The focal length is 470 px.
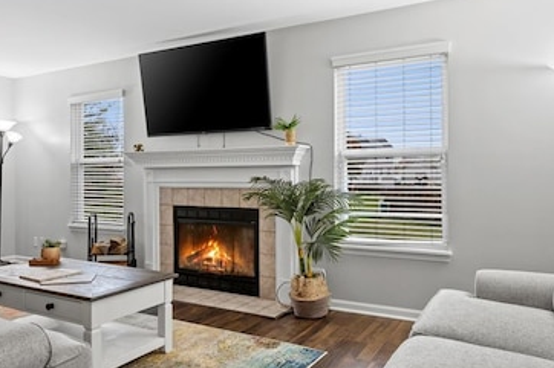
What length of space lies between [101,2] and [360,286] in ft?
10.1

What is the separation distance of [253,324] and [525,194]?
2.18 meters

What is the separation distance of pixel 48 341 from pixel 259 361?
1.53 m

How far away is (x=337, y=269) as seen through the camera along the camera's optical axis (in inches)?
157

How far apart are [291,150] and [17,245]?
4.27 m

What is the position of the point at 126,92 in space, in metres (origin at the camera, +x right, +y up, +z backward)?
(-1.69, 1.03, -5.18)

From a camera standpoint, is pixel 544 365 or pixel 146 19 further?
pixel 146 19

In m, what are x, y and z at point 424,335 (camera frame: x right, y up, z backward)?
(0.60, -0.62, -1.94)

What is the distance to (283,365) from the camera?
2.77 metres

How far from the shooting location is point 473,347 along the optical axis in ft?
5.72

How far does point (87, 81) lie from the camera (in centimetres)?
547

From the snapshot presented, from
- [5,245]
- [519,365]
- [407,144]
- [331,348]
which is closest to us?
[519,365]

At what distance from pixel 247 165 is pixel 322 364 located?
198 cm

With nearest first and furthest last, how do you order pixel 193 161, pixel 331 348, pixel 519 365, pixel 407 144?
pixel 519 365
pixel 331 348
pixel 407 144
pixel 193 161

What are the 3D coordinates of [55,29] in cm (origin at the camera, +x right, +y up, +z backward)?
(-203, 142, -422)

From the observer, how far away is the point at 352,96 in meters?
3.95

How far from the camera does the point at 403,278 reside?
12.3 ft

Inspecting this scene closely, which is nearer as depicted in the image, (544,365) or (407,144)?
(544,365)

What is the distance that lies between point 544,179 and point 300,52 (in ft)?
7.09

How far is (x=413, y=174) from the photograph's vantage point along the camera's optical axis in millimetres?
3731

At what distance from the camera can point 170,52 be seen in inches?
181

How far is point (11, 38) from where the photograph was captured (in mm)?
4471
